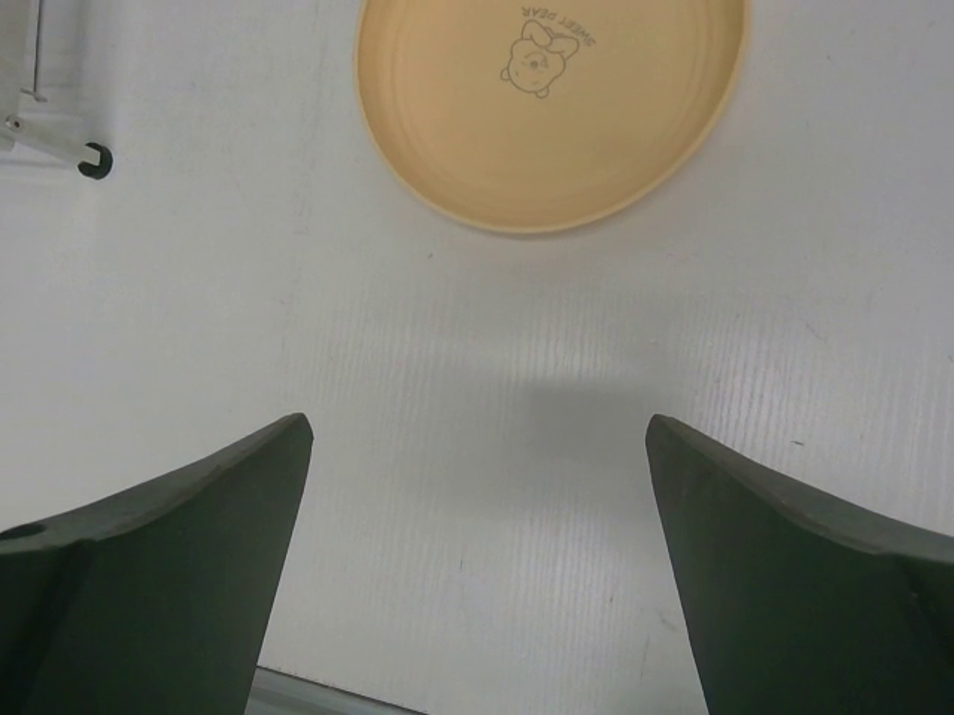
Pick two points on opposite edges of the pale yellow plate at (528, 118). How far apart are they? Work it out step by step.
Real size: about 17.9 cm
Opposite edges: (365, 116), (717, 116)
Apparent size = 717 - 365 = 352 px
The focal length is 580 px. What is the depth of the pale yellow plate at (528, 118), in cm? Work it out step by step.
Depth = focal length * real size / apparent size = 580 * 17.9 / 352 = 29.5 cm
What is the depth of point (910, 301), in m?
0.268
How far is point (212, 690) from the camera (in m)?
0.099
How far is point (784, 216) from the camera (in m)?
0.282
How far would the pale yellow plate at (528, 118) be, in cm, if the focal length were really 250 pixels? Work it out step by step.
Depth = focal length * real size / apparent size = 250 * 17.9 / 352 = 12.7 cm
